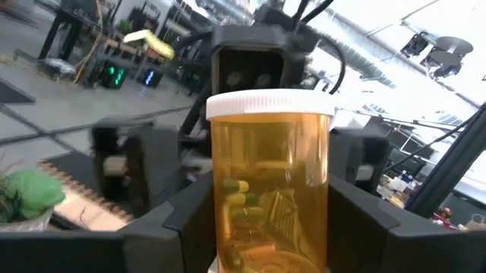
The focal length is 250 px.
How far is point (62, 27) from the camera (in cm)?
354.8
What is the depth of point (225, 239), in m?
0.082
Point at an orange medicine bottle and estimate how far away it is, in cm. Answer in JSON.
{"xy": [270, 182], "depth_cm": 7.7}
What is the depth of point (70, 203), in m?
0.621
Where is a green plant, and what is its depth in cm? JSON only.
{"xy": [27, 192], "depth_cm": 39.7}
